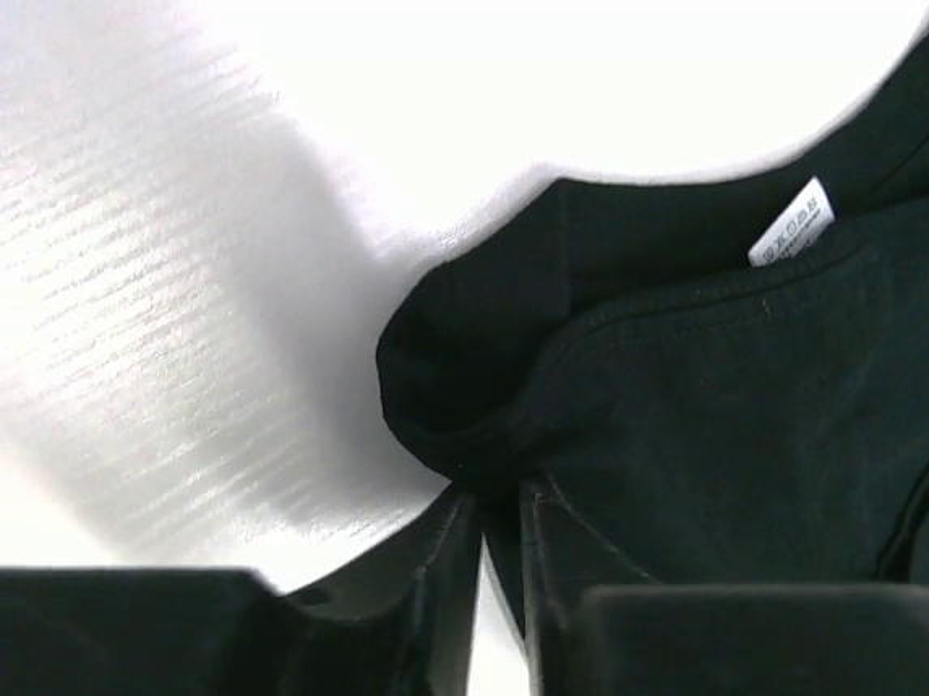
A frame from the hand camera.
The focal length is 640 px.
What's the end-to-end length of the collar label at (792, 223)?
2.4 cm
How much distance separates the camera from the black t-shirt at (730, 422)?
16.3 cm
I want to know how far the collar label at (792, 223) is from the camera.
15.6 cm
